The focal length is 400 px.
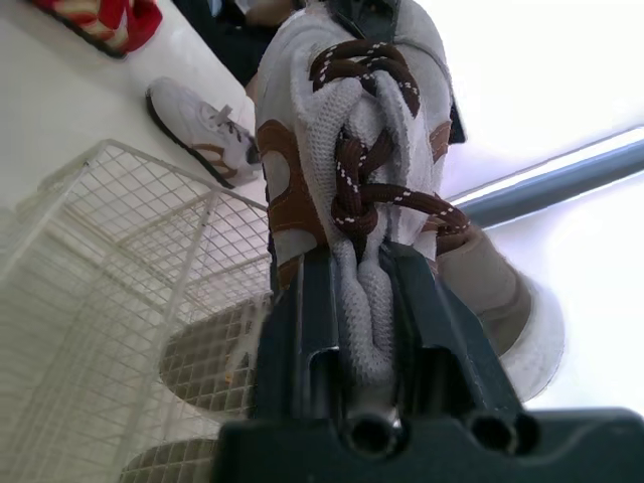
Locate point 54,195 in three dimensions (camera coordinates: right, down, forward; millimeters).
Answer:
(-155, -26, 224)

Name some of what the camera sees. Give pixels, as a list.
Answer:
- knotted laces (366, 191)

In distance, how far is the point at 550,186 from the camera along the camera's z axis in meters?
0.98

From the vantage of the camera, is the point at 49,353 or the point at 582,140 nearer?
the point at 49,353

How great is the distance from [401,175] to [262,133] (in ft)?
0.16

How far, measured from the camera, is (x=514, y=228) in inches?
39.75

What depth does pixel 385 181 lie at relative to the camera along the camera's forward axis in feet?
0.28

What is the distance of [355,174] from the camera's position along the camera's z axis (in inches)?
3.17

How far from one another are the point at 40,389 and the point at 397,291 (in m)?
0.29

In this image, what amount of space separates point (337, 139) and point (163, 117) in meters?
0.40

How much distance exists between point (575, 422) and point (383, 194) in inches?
1.96

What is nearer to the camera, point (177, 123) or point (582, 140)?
point (177, 123)

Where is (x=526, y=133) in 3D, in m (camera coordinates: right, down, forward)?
(0.492, -0.263, 0.952)

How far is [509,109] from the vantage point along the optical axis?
91.6 centimetres

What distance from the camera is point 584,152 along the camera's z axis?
0.96 meters

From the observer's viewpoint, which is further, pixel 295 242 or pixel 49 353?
pixel 49 353

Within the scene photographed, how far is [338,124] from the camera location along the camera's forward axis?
0.271 feet

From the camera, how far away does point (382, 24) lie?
0.13m
